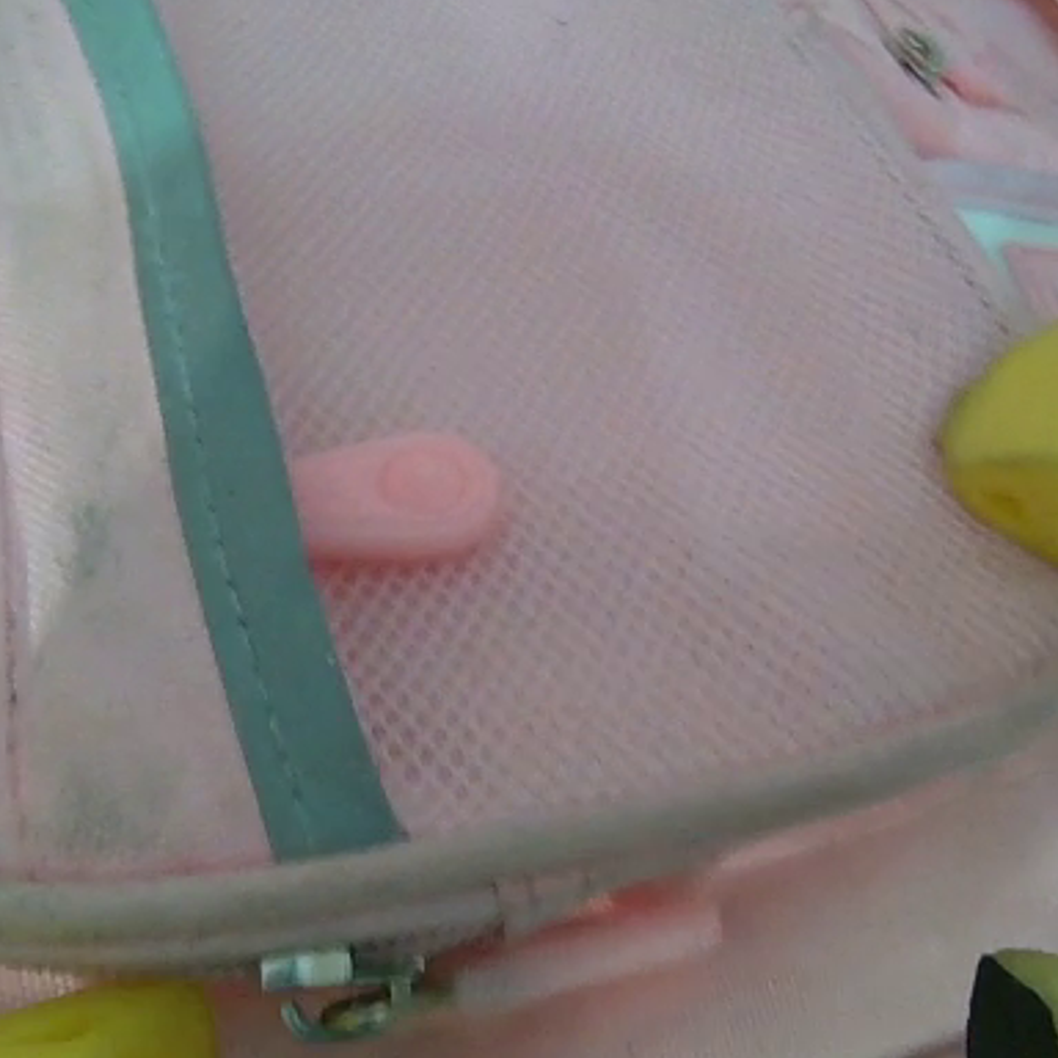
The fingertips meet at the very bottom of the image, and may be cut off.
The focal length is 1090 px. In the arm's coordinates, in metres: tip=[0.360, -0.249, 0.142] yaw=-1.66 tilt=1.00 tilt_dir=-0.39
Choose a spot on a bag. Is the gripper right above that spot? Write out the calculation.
Bag: pixel (345, 527)
Going straight down, the gripper lands at: (538, 1035)
Offset right in the image: about -0.027 m
Offset up in the image: about 0.038 m
Image right, in the arm's axes = (cos(yaw), sin(yaw)) = (cos(-1.66), sin(-1.66)) = (-0.089, -0.996)
Image up, in the arm's axes = (-sin(yaw), cos(yaw)) = (0.996, -0.089)
Move = offset right * image right + offset up * image up = -0.027 * (-0.089, -0.996) + 0.038 * (0.996, -0.089) = (0.040, 0.024) m
New position = tip + move = (0.360, -0.249) + (0.040, 0.024) = (0.400, -0.225) m
Distance to move = sqrt(0.040^2 + 0.024^2) = 0.047 m
Lined up (within 0.02 m)? 0.047 >= 0.02, so no
